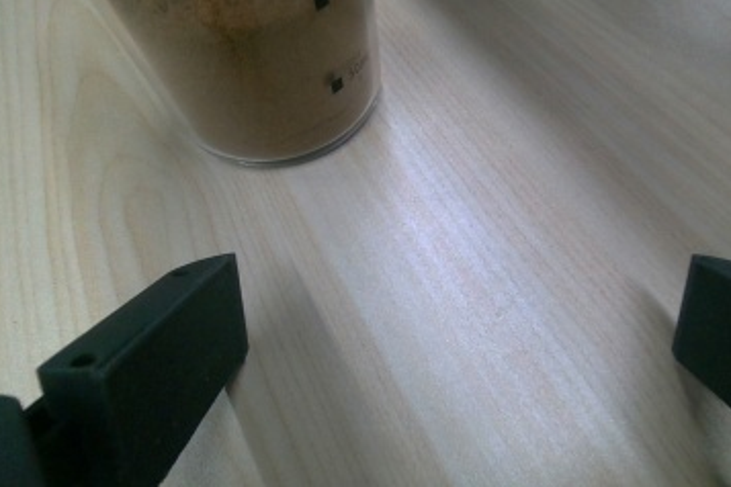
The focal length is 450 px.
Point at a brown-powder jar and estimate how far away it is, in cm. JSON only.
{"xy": [265, 60], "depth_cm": 13.1}
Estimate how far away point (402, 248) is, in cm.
15.1
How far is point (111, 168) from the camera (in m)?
0.172
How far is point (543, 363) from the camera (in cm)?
13.1
